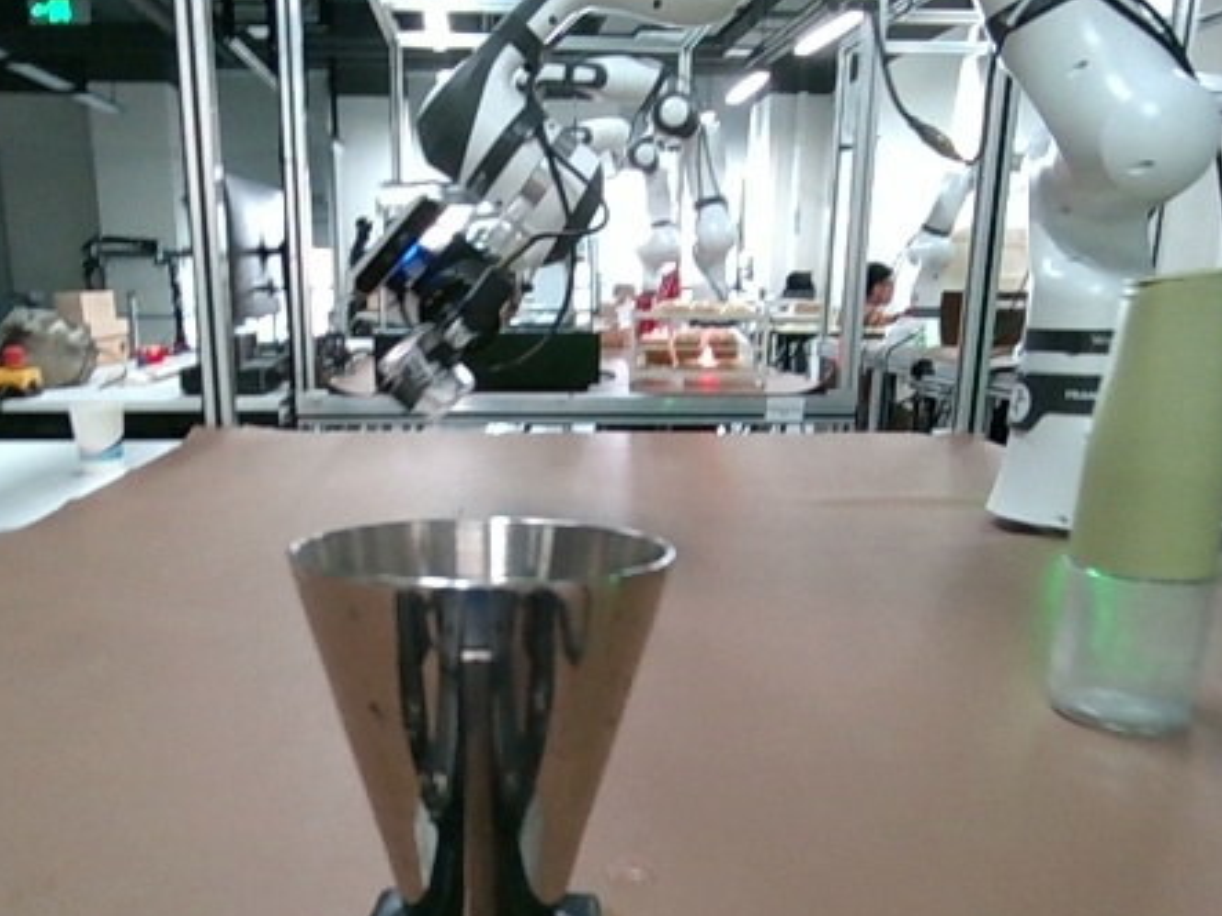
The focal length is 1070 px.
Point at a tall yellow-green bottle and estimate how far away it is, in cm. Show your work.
Position in the image: (1146, 533)
Endpoints: (1113, 730), (1192, 271)
Size in the image = √((1192 - 1113)² + (730 - 271)²) = 466 px
Actual size ≈ 23.4 cm
Distance = focal length · actual size / size in the image = 1070 · 23.4 / 466 = 53.7 cm
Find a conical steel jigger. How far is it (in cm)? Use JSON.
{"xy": [478, 644], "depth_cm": 11.1}
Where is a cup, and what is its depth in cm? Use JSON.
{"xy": [97, 423], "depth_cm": 136.8}
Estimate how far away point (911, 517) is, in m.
1.080
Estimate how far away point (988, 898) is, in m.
0.407
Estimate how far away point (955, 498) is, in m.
1.177
